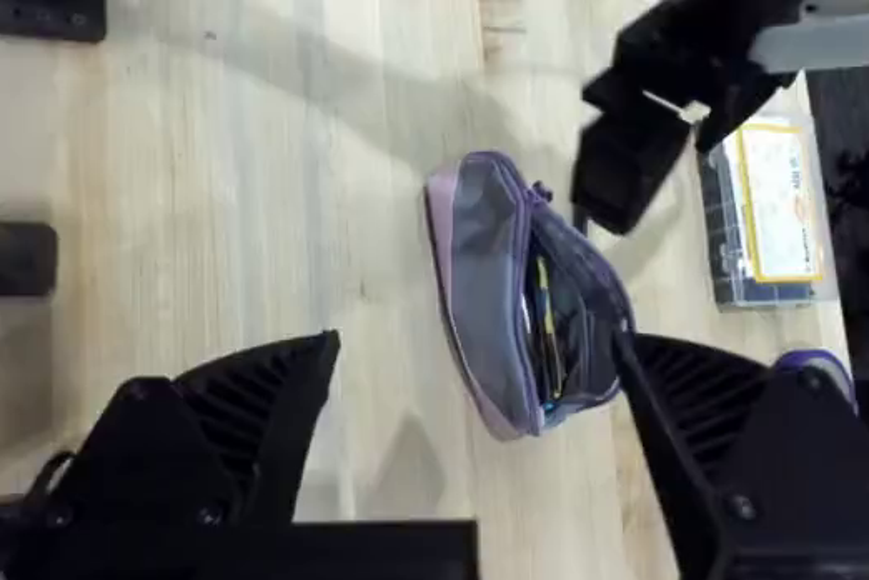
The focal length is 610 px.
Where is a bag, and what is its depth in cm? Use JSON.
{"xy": [546, 260], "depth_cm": 46.6}
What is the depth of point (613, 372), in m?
0.45
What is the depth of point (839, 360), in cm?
61.7
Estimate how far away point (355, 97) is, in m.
0.48
